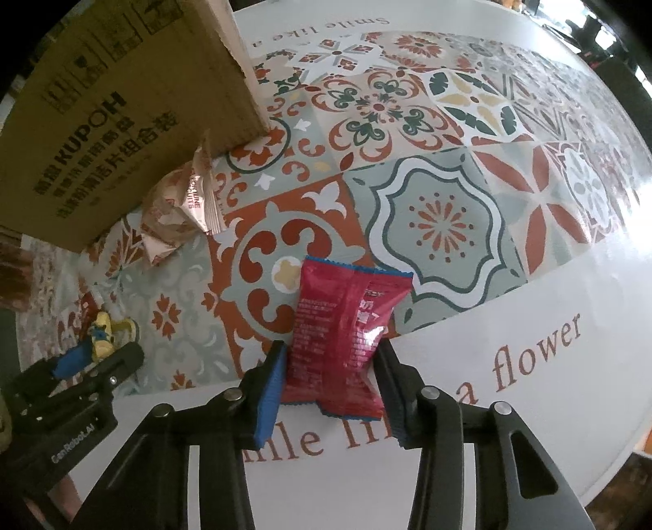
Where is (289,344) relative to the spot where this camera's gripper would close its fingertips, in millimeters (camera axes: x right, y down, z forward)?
(-22, -2, 1)

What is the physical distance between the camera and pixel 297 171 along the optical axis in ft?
0.479

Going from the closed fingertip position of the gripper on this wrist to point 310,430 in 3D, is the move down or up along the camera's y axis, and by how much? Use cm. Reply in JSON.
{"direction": "down", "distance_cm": 4.7}

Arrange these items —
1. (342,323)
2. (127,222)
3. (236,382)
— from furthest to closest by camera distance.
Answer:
(127,222) > (236,382) > (342,323)

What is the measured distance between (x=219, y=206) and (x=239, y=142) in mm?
62

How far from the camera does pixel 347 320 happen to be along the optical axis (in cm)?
10.9

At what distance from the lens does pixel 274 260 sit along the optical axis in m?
0.139

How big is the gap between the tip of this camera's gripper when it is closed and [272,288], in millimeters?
47

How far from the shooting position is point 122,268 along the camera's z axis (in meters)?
0.153

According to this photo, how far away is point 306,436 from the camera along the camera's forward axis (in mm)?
122

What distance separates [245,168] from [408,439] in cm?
17.3

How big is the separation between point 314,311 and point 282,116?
0.145 metres

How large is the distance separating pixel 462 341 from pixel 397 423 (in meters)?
0.071

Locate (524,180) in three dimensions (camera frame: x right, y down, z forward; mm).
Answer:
(140, -72, 130)

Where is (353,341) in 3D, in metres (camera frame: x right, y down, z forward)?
(0.010, 0.026, 0.107)

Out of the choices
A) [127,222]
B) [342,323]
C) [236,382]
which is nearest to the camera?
[342,323]

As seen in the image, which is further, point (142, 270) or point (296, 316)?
point (142, 270)

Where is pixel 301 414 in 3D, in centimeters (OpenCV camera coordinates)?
(-1.6, 7.3, 12.4)

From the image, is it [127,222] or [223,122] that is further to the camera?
[127,222]

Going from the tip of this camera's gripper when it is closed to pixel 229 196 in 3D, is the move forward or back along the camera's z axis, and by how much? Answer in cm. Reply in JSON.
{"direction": "forward", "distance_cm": 2.0}

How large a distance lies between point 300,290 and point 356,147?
0.098m

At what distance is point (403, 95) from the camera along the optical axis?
149 millimetres

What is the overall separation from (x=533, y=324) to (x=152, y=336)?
0.252 metres

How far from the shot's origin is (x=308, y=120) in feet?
0.500

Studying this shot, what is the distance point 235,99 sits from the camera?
108 mm

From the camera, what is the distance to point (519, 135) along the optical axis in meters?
0.136
